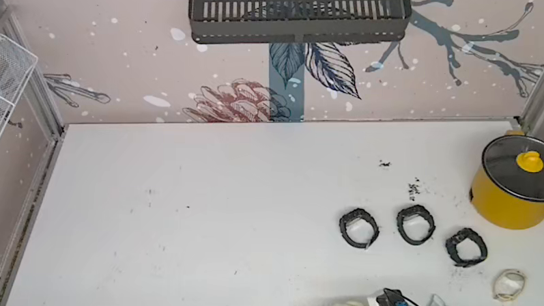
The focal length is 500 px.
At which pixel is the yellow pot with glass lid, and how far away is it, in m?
(517, 179), 0.985 m
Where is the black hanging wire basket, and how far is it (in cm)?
(259, 7), 108.3 cm
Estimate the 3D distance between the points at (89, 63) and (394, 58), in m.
0.702
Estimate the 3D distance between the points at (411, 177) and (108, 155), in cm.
72.0
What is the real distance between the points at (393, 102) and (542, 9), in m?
0.366
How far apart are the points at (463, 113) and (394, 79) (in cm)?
21.4
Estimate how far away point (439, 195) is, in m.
1.098
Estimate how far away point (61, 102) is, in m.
1.226
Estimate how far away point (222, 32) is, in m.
0.931
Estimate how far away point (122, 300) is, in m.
0.963
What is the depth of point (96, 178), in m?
1.166
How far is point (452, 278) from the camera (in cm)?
97.2
